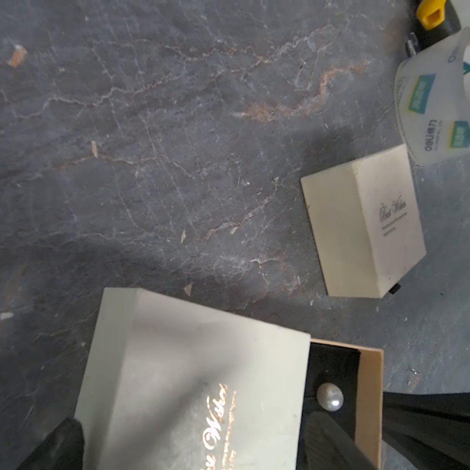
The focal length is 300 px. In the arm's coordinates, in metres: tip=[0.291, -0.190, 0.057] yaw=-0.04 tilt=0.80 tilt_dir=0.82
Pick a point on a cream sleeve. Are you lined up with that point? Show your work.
Cream sleeve: pixel (179, 376)
Going straight down, the gripper lands at: (178, 425)
Error right in the picture ≈ -0.001 m
Error up in the picture ≈ 0.015 m
Picture right, in the arm's axes = (cos(yaw), sin(yaw)) = (cos(-0.04), sin(-0.04)) = (0.999, -0.040)
Picture up, in the arm's axes = (-sin(yaw), cos(yaw)) = (0.040, 0.999)
Move = error right * picture right + error up * picture up = -0.001 * (0.999, -0.040) + 0.015 * (0.040, 0.999) = (0.000, 0.015) m
Goal = tip + move = (0.291, -0.190) + (0.000, 0.015) = (0.291, -0.175) m
Distance to move = sqrt(0.000^2 + 0.015^2) = 0.015 m
Lined up (within 0.02 m)? 0.015 < 0.02, so yes
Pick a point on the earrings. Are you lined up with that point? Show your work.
Earrings: pixel (331, 397)
Going straight down, the gripper lands at: (178, 425)
Error right in the picture ≈ 0.103 m
Error up in the picture ≈ -0.011 m, after correcting for the viewing angle (in raw pixels, the point is above the landing spot)
Picture right, in the arm's axes = (cos(yaw), sin(yaw)) = (cos(-0.04), sin(-0.04)) = (0.999, -0.040)
Picture up, in the arm's axes = (-sin(yaw), cos(yaw)) = (0.040, 0.999)
Move = error right * picture right + error up * picture up = 0.103 * (0.999, -0.040) + (-0.011) * (0.040, 0.999) = (0.102, -0.015) m
Goal = tip + move = (0.291, -0.190) + (0.102, -0.015) = (0.393, -0.205) m
Distance to move = sqrt(0.102^2 + (-0.015)^2) = 0.103 m
Lined up (within 0.02 m)? 0.103 >= 0.02, so no
